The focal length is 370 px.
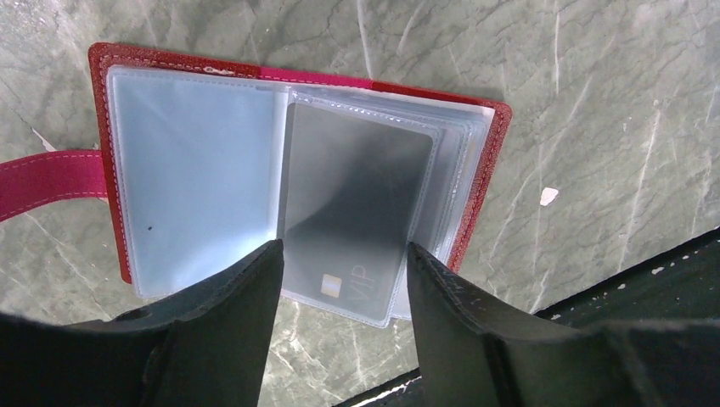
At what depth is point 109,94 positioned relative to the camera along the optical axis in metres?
0.12

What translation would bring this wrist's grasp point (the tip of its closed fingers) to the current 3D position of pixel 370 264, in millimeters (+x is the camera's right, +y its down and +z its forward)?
(11, 7, 3)

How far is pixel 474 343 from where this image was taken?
0.06 metres

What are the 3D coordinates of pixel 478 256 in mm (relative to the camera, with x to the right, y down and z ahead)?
(63, 27, 192)

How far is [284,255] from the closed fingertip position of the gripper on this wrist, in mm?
28

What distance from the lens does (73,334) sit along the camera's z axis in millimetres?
41

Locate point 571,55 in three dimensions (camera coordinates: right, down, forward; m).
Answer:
(0.087, -0.061, 0.148)

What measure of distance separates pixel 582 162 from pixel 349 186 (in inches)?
4.52

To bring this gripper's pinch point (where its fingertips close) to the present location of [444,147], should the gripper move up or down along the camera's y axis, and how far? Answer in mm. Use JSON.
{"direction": "up", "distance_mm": 38}

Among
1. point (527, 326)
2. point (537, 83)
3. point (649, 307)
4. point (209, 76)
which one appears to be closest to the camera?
point (527, 326)

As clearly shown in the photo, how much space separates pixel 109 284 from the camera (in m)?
0.18

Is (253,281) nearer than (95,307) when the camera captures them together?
Yes

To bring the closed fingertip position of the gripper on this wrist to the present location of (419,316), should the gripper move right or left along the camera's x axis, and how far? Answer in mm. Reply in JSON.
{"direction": "right", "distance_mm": 25}

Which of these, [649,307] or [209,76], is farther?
[649,307]

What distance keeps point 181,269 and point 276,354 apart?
87 mm

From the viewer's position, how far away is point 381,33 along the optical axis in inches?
5.43

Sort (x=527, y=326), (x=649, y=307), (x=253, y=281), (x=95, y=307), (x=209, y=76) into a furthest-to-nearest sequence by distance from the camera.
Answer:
(x=649, y=307) → (x=95, y=307) → (x=209, y=76) → (x=253, y=281) → (x=527, y=326)

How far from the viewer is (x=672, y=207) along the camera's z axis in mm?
188

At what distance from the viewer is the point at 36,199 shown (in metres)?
0.14

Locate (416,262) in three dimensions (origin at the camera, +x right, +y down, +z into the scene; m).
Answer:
(0.019, 0.019, 0.121)

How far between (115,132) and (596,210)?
21.5 cm

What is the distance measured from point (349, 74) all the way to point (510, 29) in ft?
0.21

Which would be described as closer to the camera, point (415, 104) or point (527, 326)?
point (527, 326)

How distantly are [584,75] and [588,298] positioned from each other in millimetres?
132

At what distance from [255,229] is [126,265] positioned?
0.07 m

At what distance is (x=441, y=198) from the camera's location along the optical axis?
0.450 feet

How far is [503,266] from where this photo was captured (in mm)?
196
